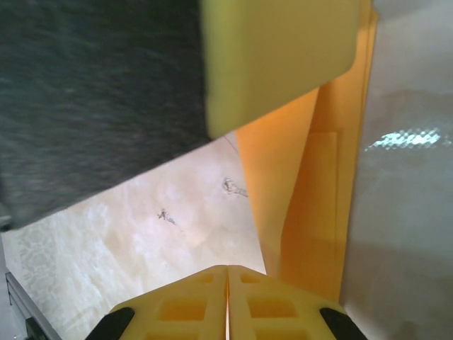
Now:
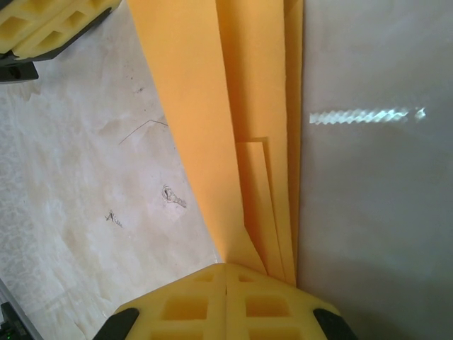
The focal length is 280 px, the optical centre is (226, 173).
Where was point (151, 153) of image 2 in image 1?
[213, 148]
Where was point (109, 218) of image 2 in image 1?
[160, 217]
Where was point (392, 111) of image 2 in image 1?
out of view
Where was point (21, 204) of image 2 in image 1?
[60, 213]
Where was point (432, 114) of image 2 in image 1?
out of view
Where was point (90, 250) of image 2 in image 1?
[135, 251]
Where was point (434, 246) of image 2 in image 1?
out of view
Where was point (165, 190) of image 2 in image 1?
[226, 183]
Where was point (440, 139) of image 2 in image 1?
out of view
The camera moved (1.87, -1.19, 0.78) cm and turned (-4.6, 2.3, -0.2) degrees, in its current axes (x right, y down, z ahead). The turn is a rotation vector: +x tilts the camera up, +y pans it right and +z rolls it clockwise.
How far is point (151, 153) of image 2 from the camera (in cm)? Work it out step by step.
Match in image 1: (213, 148)
Lens distortion: small
Corrected for the turn = (213, 148) rotated by (4.6, -2.3, 0.2) degrees = (202, 125)
Disparity in x = 202 - 151 = 51 px
Pixels from centre = 202 - 226 = -24 px
Depth = (focal length * move right - pixels from centre * move ahead) / disparity = (280 * 1.87 - (-24) * 0.78) / 51 = (523.6 - (-18.72)) / 51 = 542.32 / 51 = 10.6 cm
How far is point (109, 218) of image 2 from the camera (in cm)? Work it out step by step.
Match in image 1: (160, 217)
Lens distortion: small
Corrected for the turn = (160, 217) rotated by (4.6, -2.3, 0.2) degrees = (149, 194)
Disparity in x = 149 - 109 = 40 px
Pixels from centre = 149 - 226 = -77 px
Depth = (focal length * move right - pixels from centre * move ahead) / disparity = (280 * 1.87 - (-77) * 0.78) / 40 = (523.6 - (-60.06)) / 40 = 583.66 / 40 = 14.6 cm
